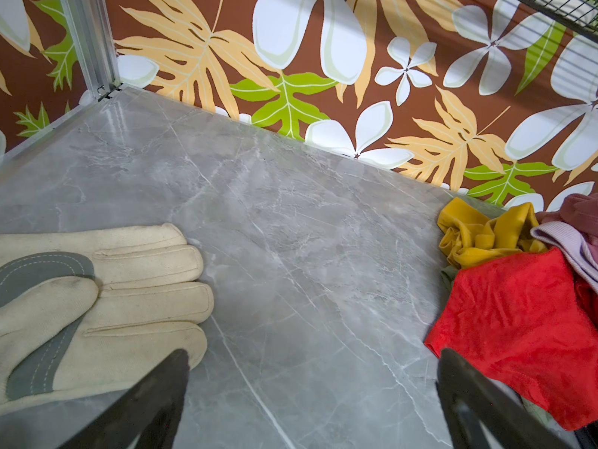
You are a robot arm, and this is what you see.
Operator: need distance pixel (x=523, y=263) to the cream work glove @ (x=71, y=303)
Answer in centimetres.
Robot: 43.2 centimetres
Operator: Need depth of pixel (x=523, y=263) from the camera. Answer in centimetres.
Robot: 26.7 centimetres
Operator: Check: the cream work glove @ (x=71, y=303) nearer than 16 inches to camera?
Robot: yes
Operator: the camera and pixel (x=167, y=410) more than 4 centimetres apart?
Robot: yes
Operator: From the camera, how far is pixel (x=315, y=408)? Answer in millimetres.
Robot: 221 millimetres
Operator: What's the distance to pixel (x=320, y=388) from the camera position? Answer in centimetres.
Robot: 23.1 centimetres
